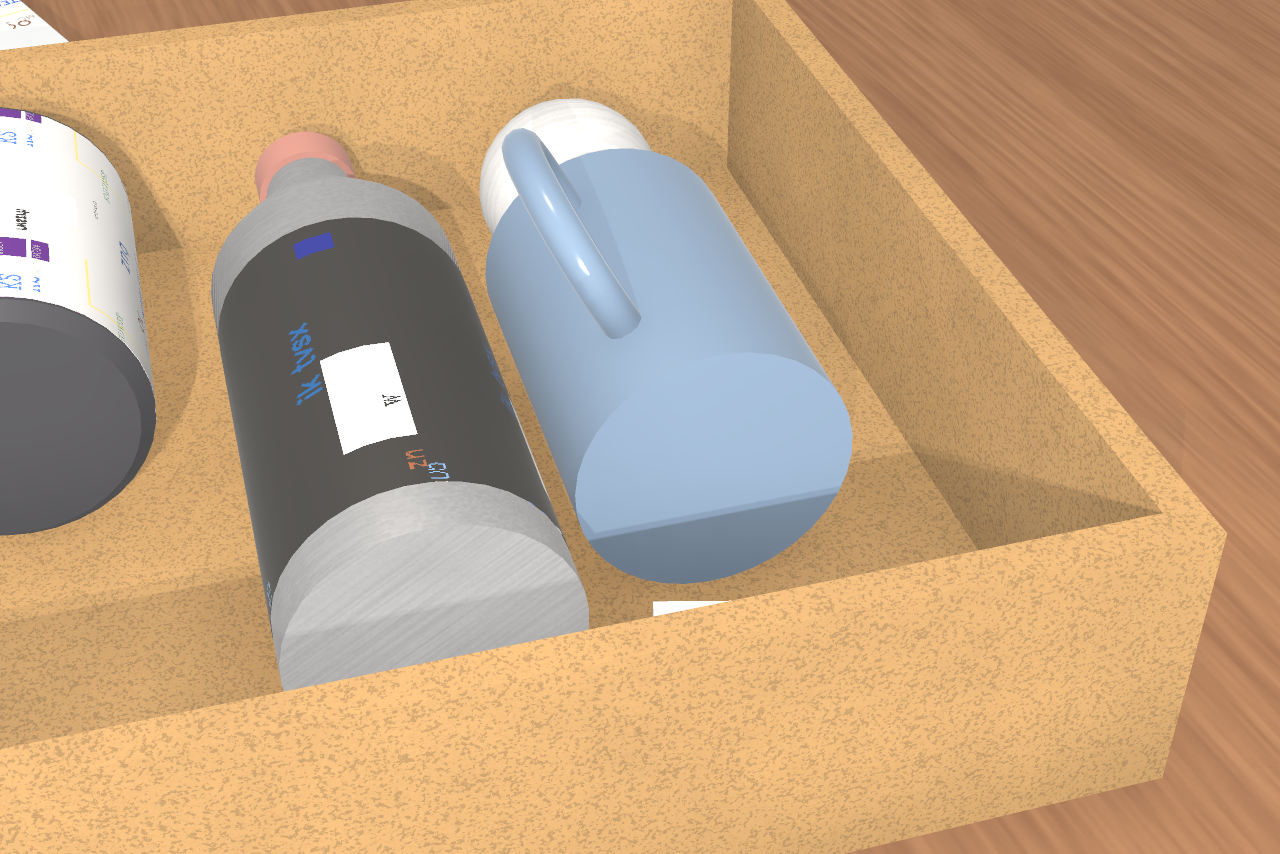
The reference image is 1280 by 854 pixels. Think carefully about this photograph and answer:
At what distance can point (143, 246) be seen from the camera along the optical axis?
0.586 m

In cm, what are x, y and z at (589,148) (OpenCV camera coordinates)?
(-1.5, -8.3, 53.8)

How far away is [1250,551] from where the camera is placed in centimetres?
47.7

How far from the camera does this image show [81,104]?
551mm

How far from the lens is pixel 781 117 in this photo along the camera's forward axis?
1.855ft

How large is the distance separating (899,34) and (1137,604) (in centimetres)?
39.8

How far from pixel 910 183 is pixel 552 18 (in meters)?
0.155

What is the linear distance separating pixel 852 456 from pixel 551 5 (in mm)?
183

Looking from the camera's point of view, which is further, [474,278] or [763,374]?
[474,278]

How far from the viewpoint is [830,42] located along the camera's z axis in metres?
0.716

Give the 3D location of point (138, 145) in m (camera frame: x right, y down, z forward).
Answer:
(-0.157, -0.088, 0.564)

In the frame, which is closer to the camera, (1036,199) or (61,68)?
(61,68)

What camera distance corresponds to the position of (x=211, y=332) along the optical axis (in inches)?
21.72

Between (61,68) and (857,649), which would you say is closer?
(857,649)

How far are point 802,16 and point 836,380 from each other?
255 mm

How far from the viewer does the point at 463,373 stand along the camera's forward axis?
1.406 feet

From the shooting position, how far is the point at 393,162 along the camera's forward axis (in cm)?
59.3
